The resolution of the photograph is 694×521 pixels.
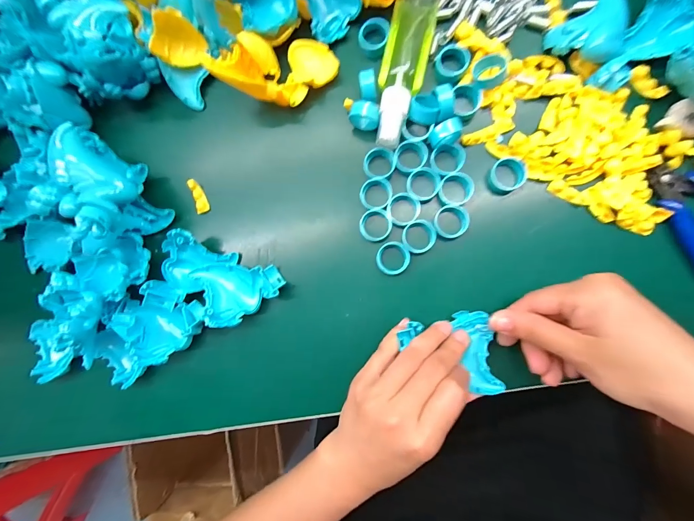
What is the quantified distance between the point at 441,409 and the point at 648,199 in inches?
8.64

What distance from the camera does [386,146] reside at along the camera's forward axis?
25.5 centimetres

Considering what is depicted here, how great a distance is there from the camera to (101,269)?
11.05 inches

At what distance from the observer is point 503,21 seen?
0.26 m

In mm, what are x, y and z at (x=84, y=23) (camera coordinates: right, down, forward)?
(-219, -197, 265)

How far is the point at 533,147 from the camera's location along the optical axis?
251 millimetres

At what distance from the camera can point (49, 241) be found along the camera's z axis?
305 millimetres

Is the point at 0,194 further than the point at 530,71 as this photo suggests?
Yes

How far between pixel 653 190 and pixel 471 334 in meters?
0.17

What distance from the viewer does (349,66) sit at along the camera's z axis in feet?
0.95

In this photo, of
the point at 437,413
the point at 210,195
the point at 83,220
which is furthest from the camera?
the point at 210,195

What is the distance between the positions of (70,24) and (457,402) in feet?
1.37

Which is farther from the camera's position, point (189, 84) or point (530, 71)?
point (189, 84)

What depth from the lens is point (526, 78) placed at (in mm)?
252

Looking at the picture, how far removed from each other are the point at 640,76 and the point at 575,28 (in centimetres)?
6.3

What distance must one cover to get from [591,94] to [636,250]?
12.4 cm

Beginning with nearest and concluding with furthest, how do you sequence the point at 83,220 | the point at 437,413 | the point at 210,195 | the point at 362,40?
the point at 437,413, the point at 83,220, the point at 362,40, the point at 210,195

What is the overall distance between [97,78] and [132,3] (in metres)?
0.07

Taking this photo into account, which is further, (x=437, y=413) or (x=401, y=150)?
(x=401, y=150)

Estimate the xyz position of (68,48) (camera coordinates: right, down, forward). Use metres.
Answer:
(-0.238, -0.181, 0.272)

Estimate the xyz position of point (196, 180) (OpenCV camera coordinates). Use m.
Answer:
(-0.138, -0.073, 0.292)

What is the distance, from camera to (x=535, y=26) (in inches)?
10.09

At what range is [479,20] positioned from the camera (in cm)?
26.4
